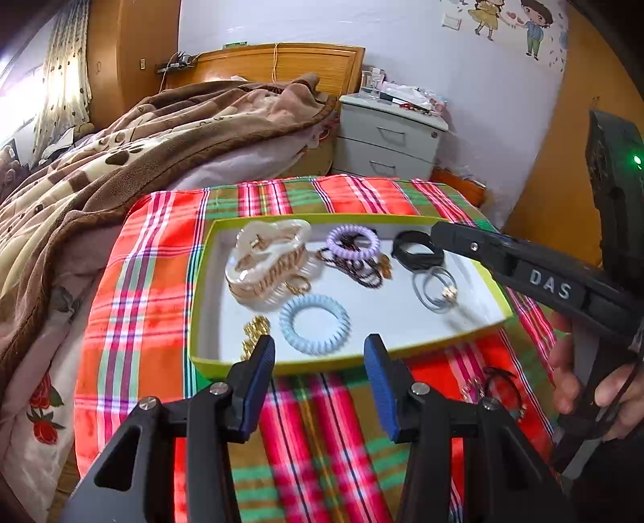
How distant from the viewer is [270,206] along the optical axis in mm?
300

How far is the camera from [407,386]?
3.14 inches

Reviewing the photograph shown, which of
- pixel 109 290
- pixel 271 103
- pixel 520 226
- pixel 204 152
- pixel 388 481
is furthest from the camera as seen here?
pixel 520 226

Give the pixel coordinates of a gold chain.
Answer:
(254,332)

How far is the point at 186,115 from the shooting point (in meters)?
0.716

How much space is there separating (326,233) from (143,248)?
21.0cm

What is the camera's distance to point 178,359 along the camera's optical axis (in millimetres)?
164

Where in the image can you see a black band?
(417,252)

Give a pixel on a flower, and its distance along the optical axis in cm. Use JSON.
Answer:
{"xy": [437, 292], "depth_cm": 23.5}

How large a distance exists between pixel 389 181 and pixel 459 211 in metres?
0.131

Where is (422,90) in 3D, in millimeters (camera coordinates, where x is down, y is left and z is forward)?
(-908, -511, 873)

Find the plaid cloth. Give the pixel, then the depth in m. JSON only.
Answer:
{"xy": [141, 282], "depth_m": 0.204}

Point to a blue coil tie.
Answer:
[315,324]

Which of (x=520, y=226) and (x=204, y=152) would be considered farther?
(x=520, y=226)

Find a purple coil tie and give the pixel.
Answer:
(353,243)

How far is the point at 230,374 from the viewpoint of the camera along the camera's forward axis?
0.087 meters

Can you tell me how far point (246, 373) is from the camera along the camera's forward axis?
0.087m

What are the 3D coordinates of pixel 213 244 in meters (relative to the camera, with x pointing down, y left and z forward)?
(-0.031, 0.101, 0.225)

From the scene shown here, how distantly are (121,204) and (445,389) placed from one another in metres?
0.536

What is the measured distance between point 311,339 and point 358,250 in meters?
0.109

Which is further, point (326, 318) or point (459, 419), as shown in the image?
point (326, 318)

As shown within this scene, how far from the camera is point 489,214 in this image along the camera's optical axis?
1179mm

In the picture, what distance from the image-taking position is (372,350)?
0.105 meters
